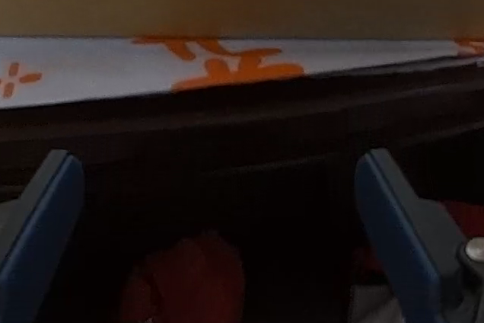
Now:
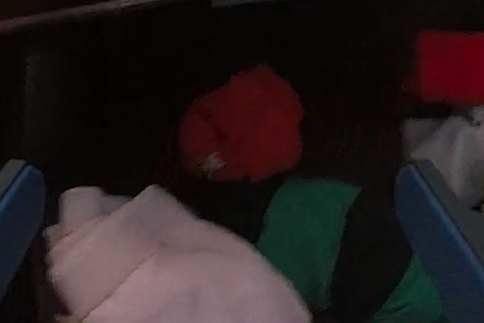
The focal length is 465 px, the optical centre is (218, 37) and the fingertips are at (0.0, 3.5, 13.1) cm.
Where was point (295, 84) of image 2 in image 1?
[241, 252]
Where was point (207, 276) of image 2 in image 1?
out of view
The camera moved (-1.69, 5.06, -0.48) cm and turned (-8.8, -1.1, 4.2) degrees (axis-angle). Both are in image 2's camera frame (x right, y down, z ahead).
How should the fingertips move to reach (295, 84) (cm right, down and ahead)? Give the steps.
In image 1: (241, 252)
Lens distortion: too large to triangulate
Depth ~ 27.5 cm
Right of the camera = (x - centre x) * depth / focal length = (295 - 218) * 27.5 / 465 = 4.6 cm
Down from the camera = (y - centre y) * depth / focal length = (84 - 37) * 27.5 / 465 = 2.8 cm
From the fingertips = (right, down, depth) - fingertips = (4.6, 2.8, 27.5) - (0.0, 3.5, 13.1) = (4.6, -0.7, 14.4) cm
Between the fingers? no
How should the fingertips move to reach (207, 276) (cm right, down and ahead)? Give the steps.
In image 1: out of view, so can't triangulate
Depth ~ 15.8 cm
Right of the camera ~ -0.4 cm
Down from the camera ~ 8.9 cm
From the fingertips = (right, down, depth) - fingertips = (-0.4, 8.9, 15.8) - (0.0, 3.5, 13.1) = (-0.4, 5.4, 2.7) cm
Between the fingers? no
